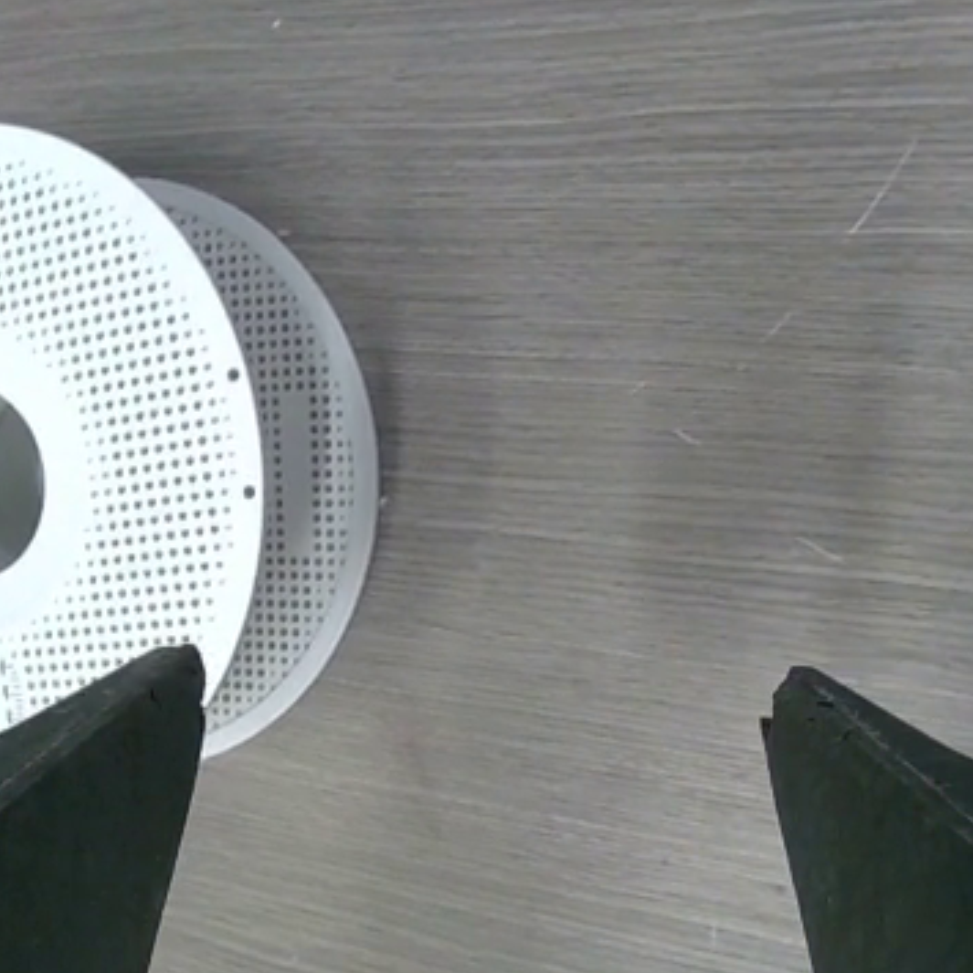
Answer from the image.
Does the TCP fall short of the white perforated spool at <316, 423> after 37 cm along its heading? no
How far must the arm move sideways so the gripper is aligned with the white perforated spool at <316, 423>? The horizontal offset in the image from the tool tip to the white perforated spool at <316, 423> is 5 cm to the left.
